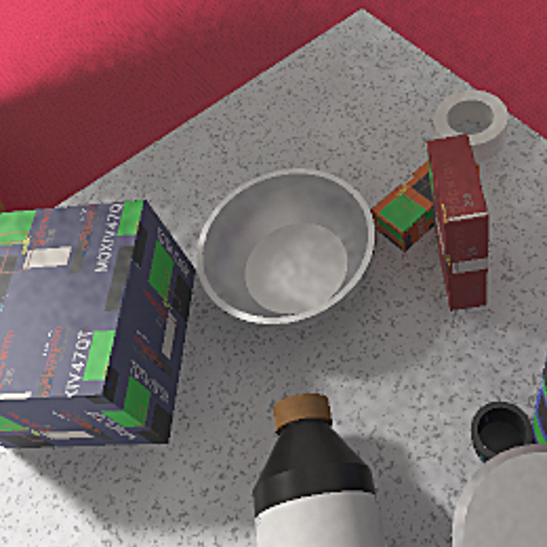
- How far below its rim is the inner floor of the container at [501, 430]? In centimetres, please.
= 2.0
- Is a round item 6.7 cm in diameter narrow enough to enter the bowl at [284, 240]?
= yes
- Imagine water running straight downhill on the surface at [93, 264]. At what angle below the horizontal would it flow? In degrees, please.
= 0
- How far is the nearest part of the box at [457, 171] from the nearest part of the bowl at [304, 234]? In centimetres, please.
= 3.6
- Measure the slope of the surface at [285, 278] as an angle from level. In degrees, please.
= 0
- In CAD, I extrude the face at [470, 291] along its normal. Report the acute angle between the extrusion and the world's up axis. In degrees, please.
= 90
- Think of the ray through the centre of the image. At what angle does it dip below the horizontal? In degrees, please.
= 56
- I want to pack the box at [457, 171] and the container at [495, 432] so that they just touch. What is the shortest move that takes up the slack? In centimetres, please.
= 6.7
